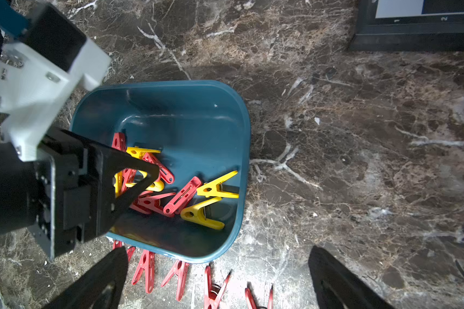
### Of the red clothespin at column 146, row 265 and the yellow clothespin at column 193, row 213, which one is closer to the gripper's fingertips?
the yellow clothespin

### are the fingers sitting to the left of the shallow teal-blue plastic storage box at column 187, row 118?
no

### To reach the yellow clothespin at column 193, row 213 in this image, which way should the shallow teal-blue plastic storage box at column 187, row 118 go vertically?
down

